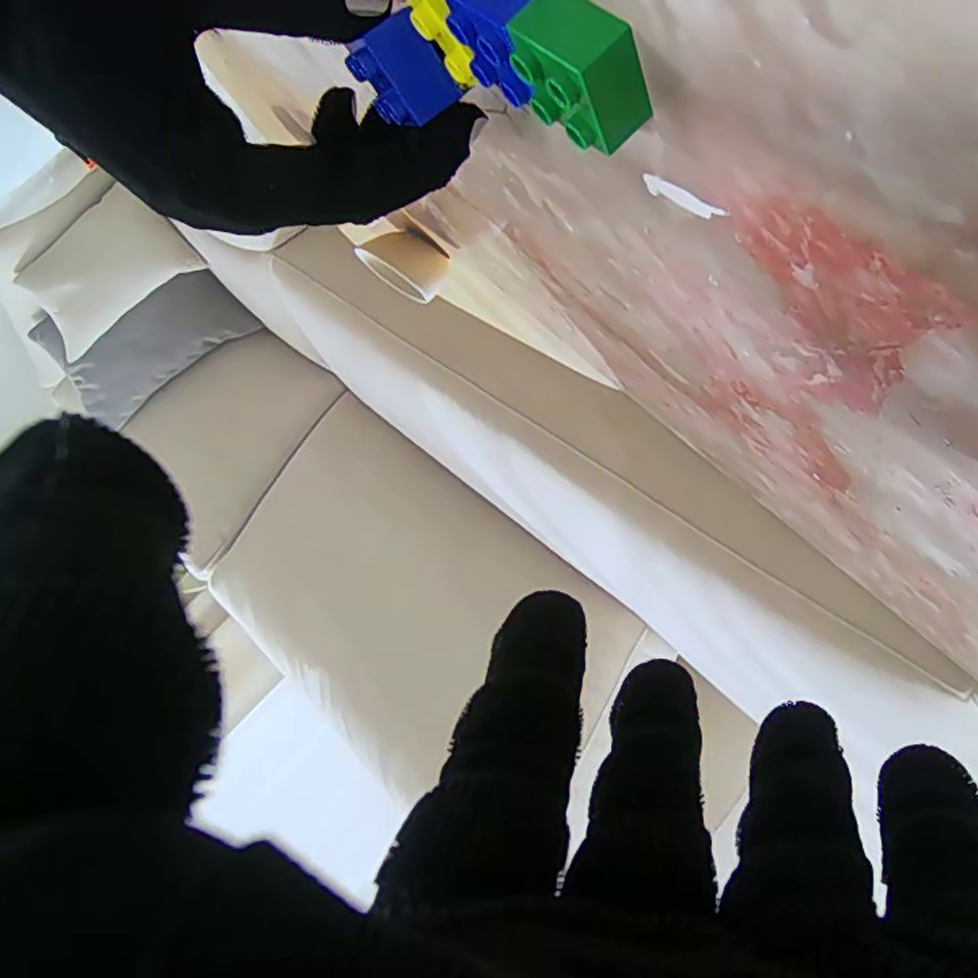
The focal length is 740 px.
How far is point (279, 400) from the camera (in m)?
0.695
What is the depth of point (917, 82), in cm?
13.8
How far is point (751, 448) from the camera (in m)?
0.440
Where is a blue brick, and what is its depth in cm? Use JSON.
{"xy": [394, 59], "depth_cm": 24.9}
